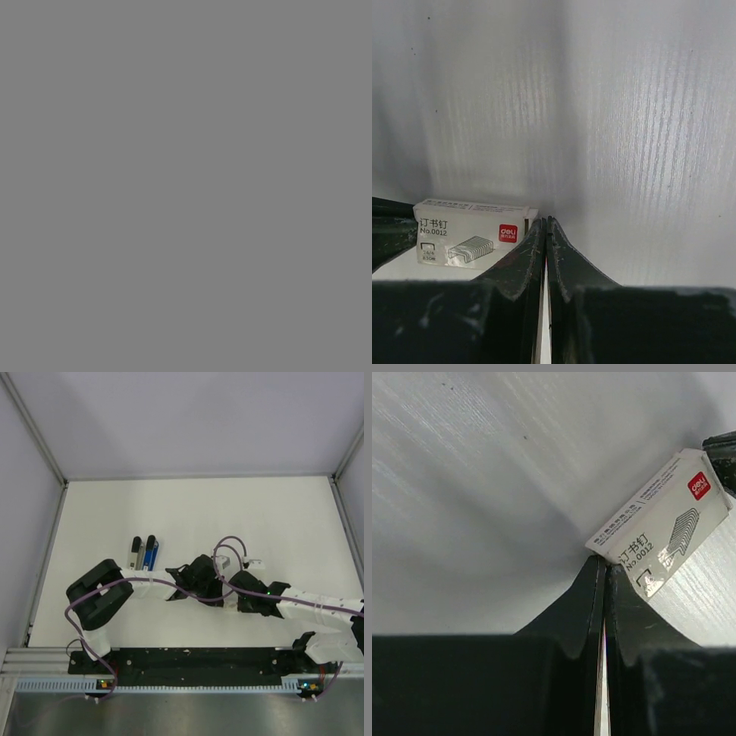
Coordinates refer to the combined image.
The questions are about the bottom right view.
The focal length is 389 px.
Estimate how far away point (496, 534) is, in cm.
12.7
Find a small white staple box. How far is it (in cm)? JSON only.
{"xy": [662, 534], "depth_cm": 14.2}
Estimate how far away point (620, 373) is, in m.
0.135
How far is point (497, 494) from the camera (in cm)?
12.4
